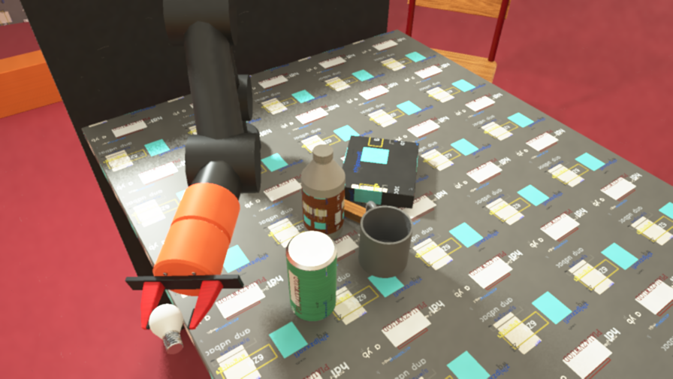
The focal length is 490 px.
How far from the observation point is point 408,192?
842mm

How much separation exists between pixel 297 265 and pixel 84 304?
145.9 cm

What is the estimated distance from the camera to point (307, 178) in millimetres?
731

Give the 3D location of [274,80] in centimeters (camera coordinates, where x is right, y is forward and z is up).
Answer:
(-14.8, 117.3, 26.1)

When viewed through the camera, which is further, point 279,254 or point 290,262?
point 279,254

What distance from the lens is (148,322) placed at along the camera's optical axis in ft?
1.696

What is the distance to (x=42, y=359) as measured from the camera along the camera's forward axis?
1601 mm

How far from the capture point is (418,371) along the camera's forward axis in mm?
638

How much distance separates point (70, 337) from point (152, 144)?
1041 millimetres

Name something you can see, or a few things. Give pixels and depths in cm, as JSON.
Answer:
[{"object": "bottle", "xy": [323, 193], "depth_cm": 72.9}, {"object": "mug", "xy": [387, 231], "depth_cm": 78.4}, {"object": "block", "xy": [353, 211], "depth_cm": 82.5}, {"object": "box", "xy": [381, 171], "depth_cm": 88.2}]

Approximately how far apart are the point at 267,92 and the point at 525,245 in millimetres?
654

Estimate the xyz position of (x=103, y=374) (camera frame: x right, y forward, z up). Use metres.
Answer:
(-0.744, 1.565, -0.588)

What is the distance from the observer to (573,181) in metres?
0.915

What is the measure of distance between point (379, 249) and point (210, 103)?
31.0 centimetres

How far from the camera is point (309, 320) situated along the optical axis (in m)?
0.684

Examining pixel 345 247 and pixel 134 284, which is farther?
pixel 345 247

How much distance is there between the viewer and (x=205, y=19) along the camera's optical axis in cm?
68.6

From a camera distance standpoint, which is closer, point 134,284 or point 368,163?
point 134,284
